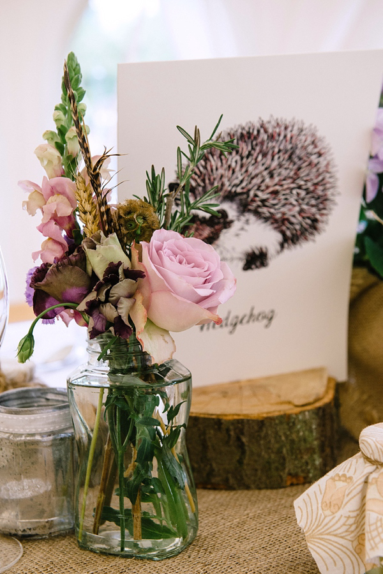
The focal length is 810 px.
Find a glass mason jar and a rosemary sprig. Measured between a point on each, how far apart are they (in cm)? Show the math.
Glass mason jar: pixel (133, 453), depth ~ 44.5 cm
Rosemary sprig: pixel (184, 183), depth ~ 45.8 cm
Difference in the image plane ~ 15.3 cm
Depth difference = 45.8 - 44.5 = 1.3 cm
Distance = sqrt(difference in the image plane**2 + depth difference**2) = sqrt(15.3**2 + 1.3**2) = 15.4 cm
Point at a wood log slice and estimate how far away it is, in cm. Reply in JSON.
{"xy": [263, 431], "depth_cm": 54.0}
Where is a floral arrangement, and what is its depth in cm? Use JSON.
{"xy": [125, 313], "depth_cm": 41.3}
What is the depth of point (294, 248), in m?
0.575
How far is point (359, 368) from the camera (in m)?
0.623
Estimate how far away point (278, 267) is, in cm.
57.4
